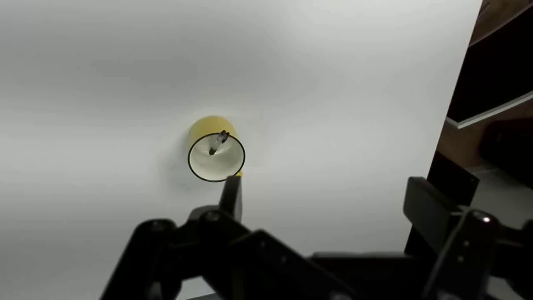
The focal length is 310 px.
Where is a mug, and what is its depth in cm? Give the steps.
Location: (217, 154)
Opposite edges: (215, 115), (217, 181)
Apparent size = √((217 − 215)² + (181 − 115)²) = 66 px
True size ≈ 11.7 cm
Depth = focal length × true size ÷ apparent size = 310 × 11.7 ÷ 66 = 55.0 cm
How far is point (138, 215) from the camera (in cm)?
63.6
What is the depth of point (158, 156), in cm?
58.2
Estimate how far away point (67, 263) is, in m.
0.652
